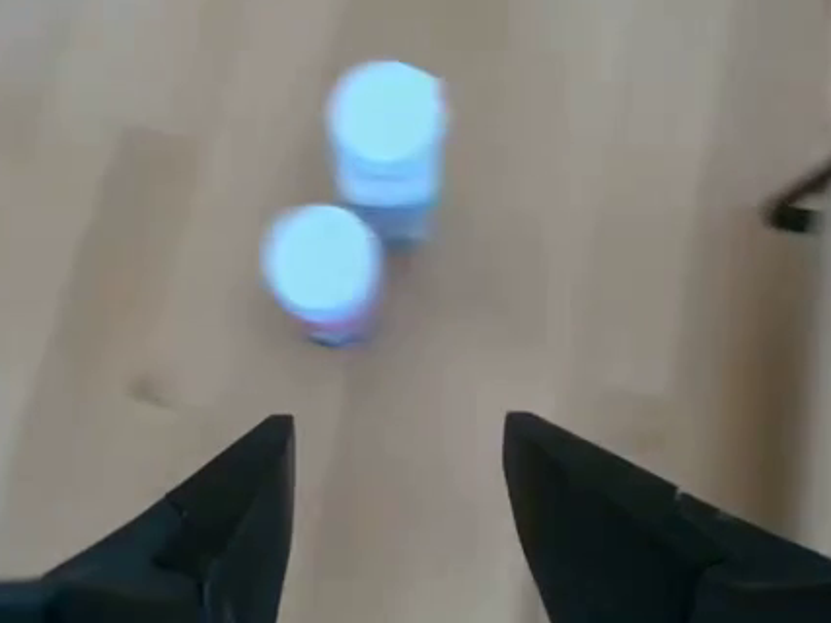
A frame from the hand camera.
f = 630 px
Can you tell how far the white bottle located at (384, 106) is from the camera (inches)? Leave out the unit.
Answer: 8.6
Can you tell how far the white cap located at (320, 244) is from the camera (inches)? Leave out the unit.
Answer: 8.5
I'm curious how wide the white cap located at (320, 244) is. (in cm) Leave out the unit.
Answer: 4.0
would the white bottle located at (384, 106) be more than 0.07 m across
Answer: no
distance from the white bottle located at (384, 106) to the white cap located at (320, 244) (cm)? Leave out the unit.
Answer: 5.3
